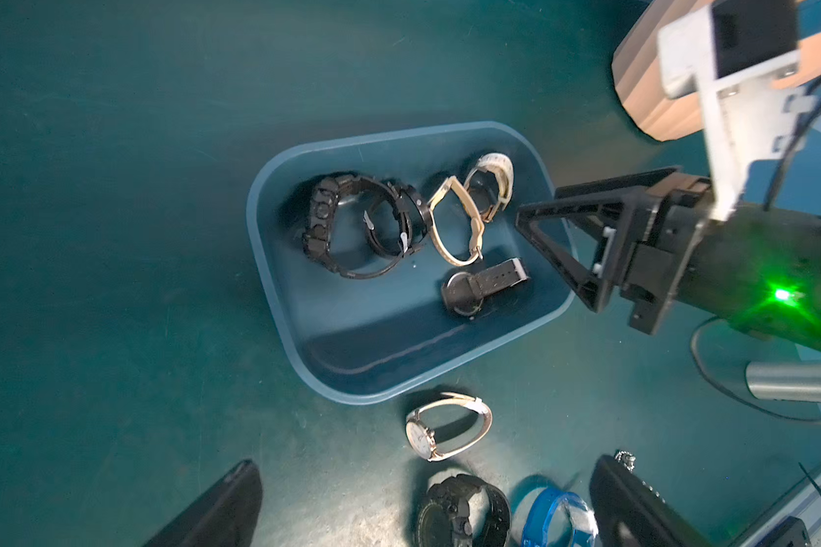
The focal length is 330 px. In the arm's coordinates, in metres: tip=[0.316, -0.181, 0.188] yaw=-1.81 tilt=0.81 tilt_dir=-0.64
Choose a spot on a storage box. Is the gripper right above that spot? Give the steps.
Storage box: at (379, 337)
Where the gripper would land: (356, 407)
Offset right in the image ≈ 0.027 m
Offset up in the image ≈ 0.043 m
Image right, in the arm's axes = (cos(yaw), sin(yaw)) = (cos(-1.81), sin(-1.81)) = (-0.237, -0.972)
Image up, in the arm's axes = (-sin(yaw), cos(yaw)) = (0.972, -0.237)
Move = offset right · image right + offset up · image up = 0.027 · (-0.237, -0.972) + 0.043 · (0.972, -0.237) = (0.035, -0.036) m
New position = tip + move = (0.316, -0.181) + (0.035, -0.036) = (0.351, -0.217) m
Distance to move = √(0.035² + (-0.036)²) = 0.050 m
Lined up (within 0.02 m)? 0.050 ≥ 0.02, so no
